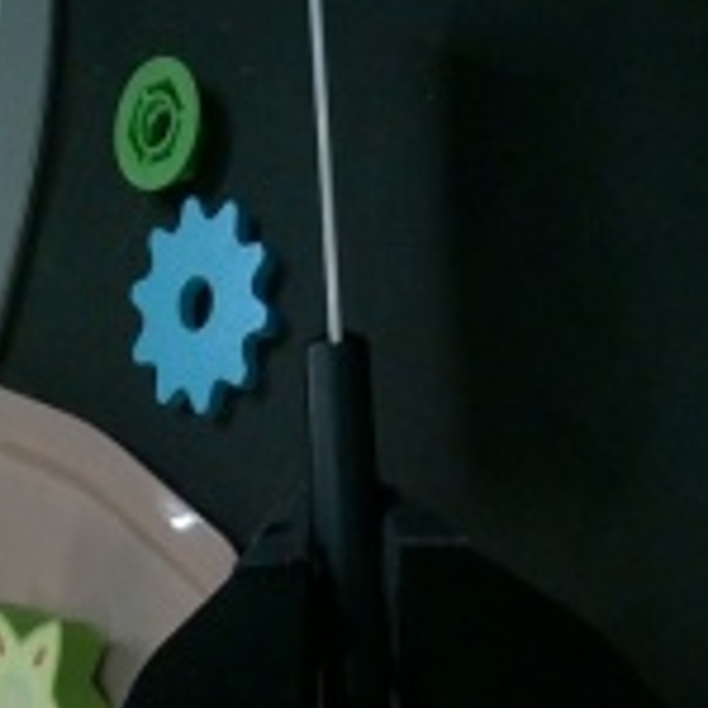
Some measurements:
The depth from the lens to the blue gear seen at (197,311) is 9 inches.
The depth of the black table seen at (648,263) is 7 inches.
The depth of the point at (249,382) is 8 inches.
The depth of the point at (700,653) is 6 inches.
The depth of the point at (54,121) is 11 inches.
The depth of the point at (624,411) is 7 inches.
